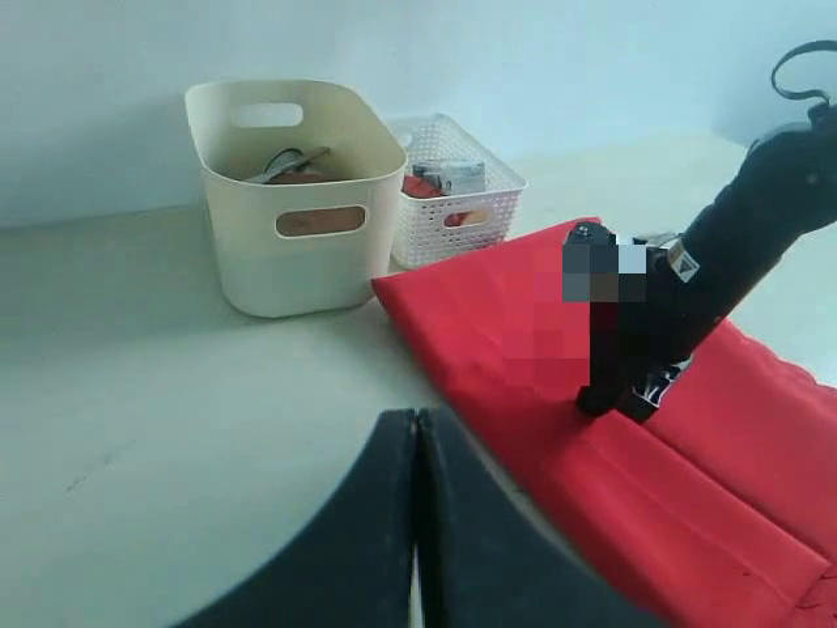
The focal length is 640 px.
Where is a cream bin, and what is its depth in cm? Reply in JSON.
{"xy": [289, 250], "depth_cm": 54.4}
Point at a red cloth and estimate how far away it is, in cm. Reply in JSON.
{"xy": [497, 329], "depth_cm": 60.0}
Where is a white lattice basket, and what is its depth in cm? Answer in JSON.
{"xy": [458, 223], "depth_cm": 66.9}
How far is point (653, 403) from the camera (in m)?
0.475
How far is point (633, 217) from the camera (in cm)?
82.6
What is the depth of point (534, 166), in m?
0.935
